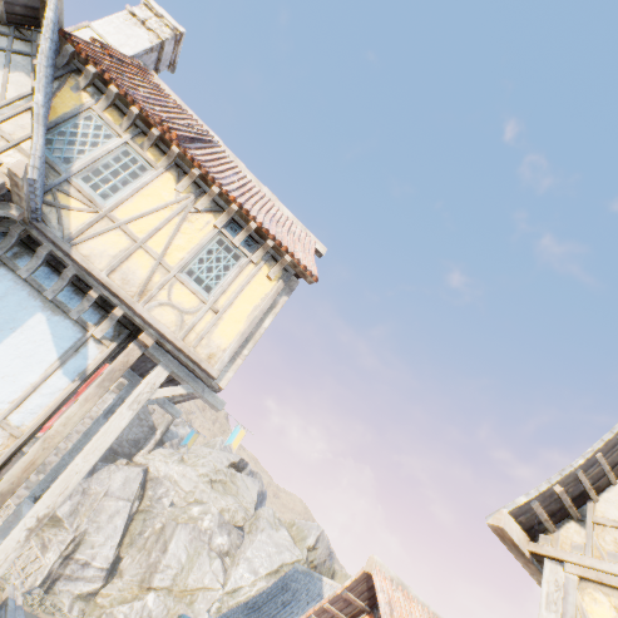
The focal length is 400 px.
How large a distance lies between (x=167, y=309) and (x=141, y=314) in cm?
48

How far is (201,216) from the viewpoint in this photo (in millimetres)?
8020

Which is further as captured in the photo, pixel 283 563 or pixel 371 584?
pixel 283 563

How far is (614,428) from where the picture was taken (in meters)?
5.89

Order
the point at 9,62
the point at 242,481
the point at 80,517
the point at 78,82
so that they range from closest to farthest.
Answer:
1. the point at 9,62
2. the point at 78,82
3. the point at 80,517
4. the point at 242,481

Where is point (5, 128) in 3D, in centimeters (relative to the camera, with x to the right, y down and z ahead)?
(-488, -292, 613)

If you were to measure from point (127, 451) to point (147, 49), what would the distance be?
40.5 meters

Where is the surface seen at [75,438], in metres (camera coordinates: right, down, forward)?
(-20.92, 11.39, 36.12)

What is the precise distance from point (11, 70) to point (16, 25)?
104 cm

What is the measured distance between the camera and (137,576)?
33.6m

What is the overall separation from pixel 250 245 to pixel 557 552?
720 cm

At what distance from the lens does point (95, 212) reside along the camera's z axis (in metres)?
6.86

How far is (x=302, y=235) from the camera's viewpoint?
11.7 m

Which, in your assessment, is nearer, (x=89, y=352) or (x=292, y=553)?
(x=89, y=352)

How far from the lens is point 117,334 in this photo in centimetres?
713

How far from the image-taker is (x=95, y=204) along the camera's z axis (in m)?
6.88

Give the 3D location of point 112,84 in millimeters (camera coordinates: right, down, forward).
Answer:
(-3737, -4272, 7237)

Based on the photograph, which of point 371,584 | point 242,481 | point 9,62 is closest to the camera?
point 9,62

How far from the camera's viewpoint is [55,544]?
33.1 m

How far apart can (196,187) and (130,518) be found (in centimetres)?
3844

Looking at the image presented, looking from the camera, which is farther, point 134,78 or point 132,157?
point 134,78

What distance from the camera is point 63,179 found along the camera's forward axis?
6.67 m

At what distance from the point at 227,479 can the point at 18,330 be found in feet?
139
